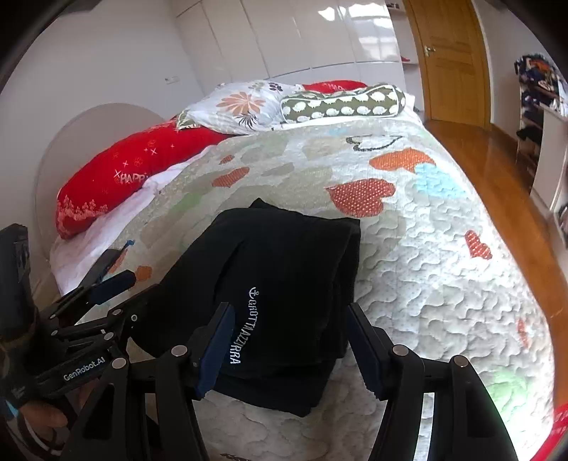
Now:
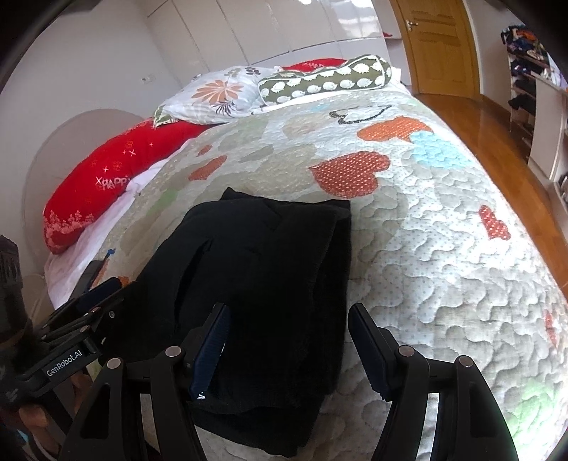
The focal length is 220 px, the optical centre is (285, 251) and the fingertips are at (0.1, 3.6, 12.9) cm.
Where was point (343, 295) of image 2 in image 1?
[351, 291]
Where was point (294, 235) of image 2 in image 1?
[320, 241]
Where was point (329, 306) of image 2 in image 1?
[341, 296]
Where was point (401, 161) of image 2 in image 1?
[405, 189]
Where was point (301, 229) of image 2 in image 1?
[325, 237]
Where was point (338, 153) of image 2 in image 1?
[352, 178]
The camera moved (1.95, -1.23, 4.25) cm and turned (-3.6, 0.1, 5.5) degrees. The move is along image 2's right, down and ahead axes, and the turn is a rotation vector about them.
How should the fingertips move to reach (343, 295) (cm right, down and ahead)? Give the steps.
Match in image 1: (351, 291)
Lens distortion: small
Without the rotation = (351, 291) rotated by (3.6, -0.1, -5.5) degrees = (353, 270)
Parallax in y = 270 - 295 = -25 px
Pixels from centre = 270 - 251 = 19 px
Depth = (focal length * move down - pixels from centre * move ahead) / parallax = (220 * (-1.23) - 19 * 4.25) / (-25) = (-270.6 - 80.75) / (-25) = -351.35 / (-25) = 14.1 cm
Right of the camera: about 3.9 cm
Down from the camera: about 3.0 cm
Offset = (right, down, depth) - fingertips = (3.9, 3.0, 14.1) - (0.1, 3.6, 12.9) = (3.8, -0.6, 1.2) cm
Would the fingertips close on that exact spot? maybe
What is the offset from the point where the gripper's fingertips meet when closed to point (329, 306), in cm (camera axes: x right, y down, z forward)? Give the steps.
Match in image 1: (341, 296)
Lens distortion: small
Without the rotation = (341, 296) rotated by (3.6, -0.1, -5.5) degrees = (343, 276)
Parallax in y = 276 - 306 = -30 px
Pixels from centre = 276 - 251 = 25 px
Depth = (focal length * move down - pixels from centre * move ahead) / parallax = (220 * (-1.23) - 25 * 4.25) / (-30) = (-270.6 - 106.25) / (-30) = -376.85 / (-30) = 12.6 cm
Right of the camera: about 2.7 cm
Down from the camera: about 3.3 cm
Offset = (right, down, depth) - fingertips = (2.7, 3.3, 12.6) - (0.1, 3.6, 12.9) = (2.6, -0.3, -0.3) cm
Would the fingertips close on that exact spot? maybe
